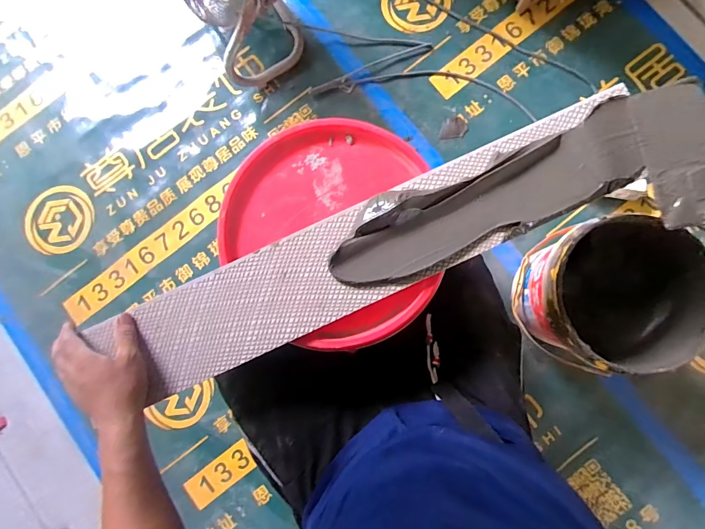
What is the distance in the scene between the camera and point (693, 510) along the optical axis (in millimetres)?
762

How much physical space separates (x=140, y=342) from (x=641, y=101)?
0.706 m

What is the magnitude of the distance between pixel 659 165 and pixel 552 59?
0.524 m

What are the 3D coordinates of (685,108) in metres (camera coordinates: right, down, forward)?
(0.422, -0.197, 0.482)

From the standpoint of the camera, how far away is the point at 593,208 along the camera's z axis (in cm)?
81.5

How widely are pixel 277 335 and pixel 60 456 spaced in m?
0.831

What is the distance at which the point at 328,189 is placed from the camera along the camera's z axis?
528mm

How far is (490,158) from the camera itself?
0.486 m

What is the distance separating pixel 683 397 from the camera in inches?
31.15

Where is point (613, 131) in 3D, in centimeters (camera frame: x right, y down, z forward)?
(32.5, -16.5, 47.3)

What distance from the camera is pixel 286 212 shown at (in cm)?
53.2

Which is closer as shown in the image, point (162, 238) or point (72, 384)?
point (72, 384)

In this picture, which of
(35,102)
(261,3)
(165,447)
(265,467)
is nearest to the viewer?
(265,467)

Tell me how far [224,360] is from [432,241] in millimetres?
304

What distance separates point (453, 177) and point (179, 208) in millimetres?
647

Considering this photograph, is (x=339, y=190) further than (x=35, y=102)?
No

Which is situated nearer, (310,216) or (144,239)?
(310,216)

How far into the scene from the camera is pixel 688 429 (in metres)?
0.781

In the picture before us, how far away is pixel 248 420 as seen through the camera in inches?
20.63

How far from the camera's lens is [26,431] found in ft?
2.728

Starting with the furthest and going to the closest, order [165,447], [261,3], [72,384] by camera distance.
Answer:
1. [165,447]
2. [261,3]
3. [72,384]

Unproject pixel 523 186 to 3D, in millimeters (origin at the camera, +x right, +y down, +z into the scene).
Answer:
(216, -98, 481)

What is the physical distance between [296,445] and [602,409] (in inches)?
25.43
